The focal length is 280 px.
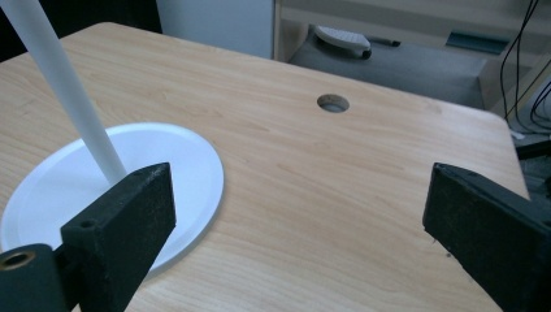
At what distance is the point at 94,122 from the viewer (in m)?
0.23

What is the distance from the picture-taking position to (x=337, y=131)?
1.265 ft

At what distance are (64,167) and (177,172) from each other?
124 mm

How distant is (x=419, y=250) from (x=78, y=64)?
0.58 metres

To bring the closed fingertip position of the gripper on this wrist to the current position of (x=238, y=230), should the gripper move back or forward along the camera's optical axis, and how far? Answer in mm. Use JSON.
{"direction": "forward", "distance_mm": 162}

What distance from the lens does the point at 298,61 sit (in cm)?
180.9

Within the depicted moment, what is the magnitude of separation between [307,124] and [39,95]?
0.40 metres

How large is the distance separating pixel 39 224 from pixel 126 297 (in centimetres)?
26.3

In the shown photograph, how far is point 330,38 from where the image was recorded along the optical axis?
1.85 metres

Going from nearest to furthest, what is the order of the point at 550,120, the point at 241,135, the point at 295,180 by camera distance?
the point at 295,180, the point at 241,135, the point at 550,120

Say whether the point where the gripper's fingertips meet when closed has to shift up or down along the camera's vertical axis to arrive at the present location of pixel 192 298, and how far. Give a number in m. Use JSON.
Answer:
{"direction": "down", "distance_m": 0.109}

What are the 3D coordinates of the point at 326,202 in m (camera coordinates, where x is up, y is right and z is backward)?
(-0.050, 0.055, -0.302)

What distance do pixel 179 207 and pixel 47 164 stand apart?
16.6cm

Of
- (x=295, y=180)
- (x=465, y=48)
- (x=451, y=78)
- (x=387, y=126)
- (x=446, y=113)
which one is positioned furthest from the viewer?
(x=451, y=78)

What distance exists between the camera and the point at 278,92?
449 mm

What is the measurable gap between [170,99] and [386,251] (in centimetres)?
35.2

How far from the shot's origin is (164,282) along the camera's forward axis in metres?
0.24

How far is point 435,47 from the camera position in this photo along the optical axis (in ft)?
4.12

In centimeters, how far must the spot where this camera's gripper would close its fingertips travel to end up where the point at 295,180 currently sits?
21.2

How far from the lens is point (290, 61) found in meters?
1.81

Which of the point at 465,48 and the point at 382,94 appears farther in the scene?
the point at 465,48

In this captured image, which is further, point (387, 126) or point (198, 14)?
point (198, 14)

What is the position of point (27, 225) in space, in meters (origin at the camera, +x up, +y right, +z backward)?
(-0.064, -0.226, -0.256)

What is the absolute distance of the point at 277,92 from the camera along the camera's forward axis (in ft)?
1.47

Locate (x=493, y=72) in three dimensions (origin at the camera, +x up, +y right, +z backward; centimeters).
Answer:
(46.6, 121.8, -156.4)

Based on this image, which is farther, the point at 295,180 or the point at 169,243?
the point at 295,180

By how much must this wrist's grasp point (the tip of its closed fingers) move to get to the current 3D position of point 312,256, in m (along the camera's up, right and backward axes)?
(-0.086, 0.025, -0.145)
